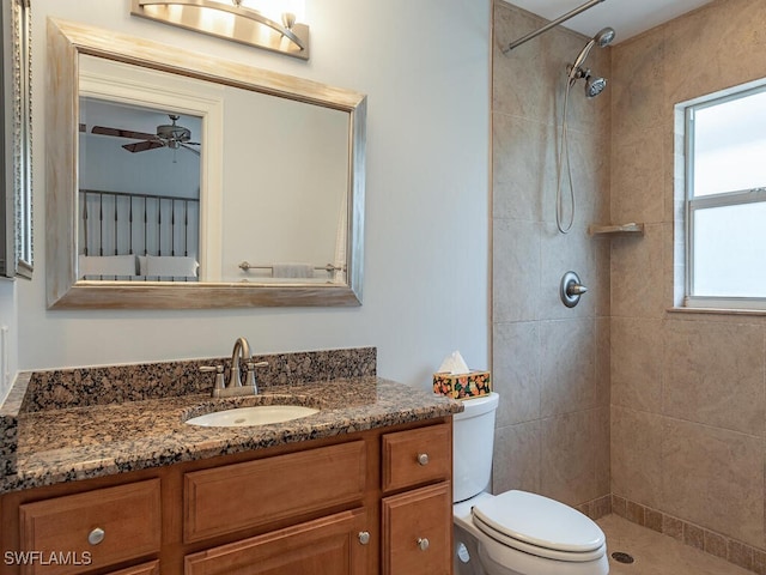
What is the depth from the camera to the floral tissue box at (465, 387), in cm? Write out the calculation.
Edges: (432, 387), (490, 385)
Physical size parallel to the image plane: about 22.6 cm
Apparent size = sqrt((490 - 432)^2 + (387 - 385)^2) = 58 px
Focal length: about 490 px
Depth = focal length * physical size / apparent size = 490 * 22.6 / 58 = 190.9 cm
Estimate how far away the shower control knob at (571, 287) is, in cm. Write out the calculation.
Edges: (572, 271), (572, 308)
Physical size parallel to the image plane: about 18.9 cm
Apparent size = 308 - 271 = 37 px
Depth = focal length * physical size / apparent size = 490 * 18.9 / 37 = 250.3 cm
